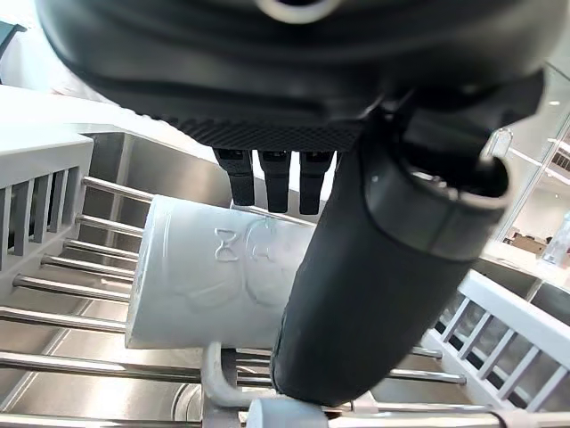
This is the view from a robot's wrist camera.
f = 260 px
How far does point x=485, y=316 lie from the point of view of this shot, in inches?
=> 8.7 in.
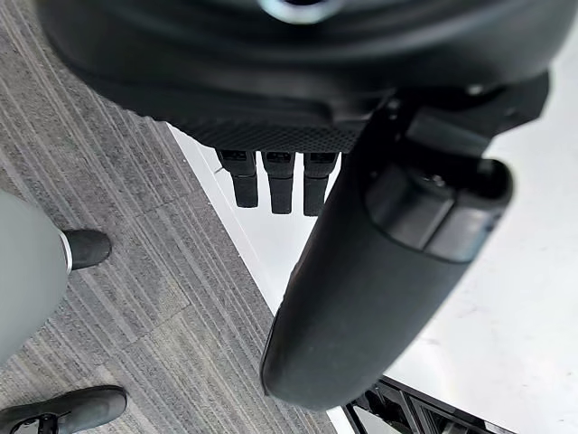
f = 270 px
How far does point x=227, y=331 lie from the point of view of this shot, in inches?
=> 24.8 in.
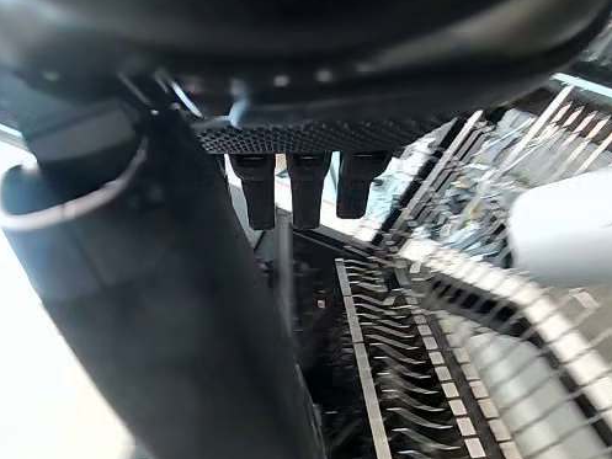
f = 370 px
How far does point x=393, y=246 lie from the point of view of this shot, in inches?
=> 24.4 in.
